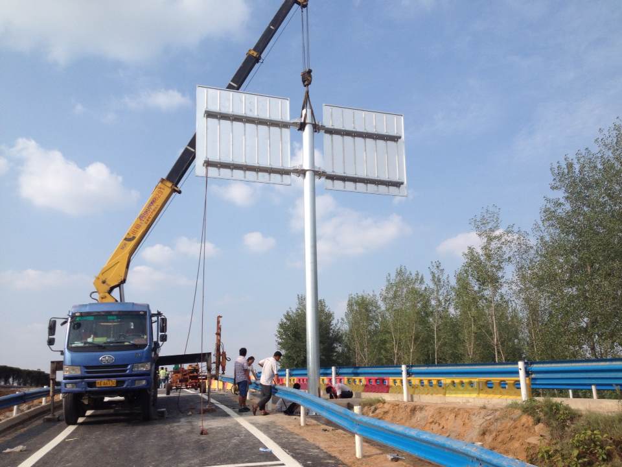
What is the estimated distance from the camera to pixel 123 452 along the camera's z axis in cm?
850

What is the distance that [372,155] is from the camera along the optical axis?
1792 cm

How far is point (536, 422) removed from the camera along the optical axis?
32.0ft

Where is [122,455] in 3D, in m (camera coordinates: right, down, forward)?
(-2.99, 3.50, 8.29)

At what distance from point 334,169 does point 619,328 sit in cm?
1779

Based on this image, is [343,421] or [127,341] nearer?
[343,421]

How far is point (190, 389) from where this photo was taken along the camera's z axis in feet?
97.2

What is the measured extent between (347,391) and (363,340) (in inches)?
1821

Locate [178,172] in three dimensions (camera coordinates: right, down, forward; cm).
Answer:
(-544, -251, 2152)

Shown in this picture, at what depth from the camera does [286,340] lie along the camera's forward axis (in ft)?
176

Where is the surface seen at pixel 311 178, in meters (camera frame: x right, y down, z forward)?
(0.01, -1.71, 16.38)

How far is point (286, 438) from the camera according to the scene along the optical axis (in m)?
9.22

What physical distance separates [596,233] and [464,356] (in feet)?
75.9

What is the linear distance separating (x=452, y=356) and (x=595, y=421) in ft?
150

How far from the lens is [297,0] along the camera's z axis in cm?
2295

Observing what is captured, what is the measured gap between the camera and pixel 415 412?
13.3 m

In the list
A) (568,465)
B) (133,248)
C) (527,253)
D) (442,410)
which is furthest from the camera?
(527,253)

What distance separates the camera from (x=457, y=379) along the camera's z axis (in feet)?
43.4

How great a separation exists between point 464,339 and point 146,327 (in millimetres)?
37816

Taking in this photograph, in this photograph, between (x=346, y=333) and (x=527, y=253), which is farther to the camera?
(x=346, y=333)

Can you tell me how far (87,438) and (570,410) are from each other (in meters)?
9.03

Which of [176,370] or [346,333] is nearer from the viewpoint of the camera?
[176,370]

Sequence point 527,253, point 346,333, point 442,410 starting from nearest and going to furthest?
point 442,410 < point 527,253 < point 346,333
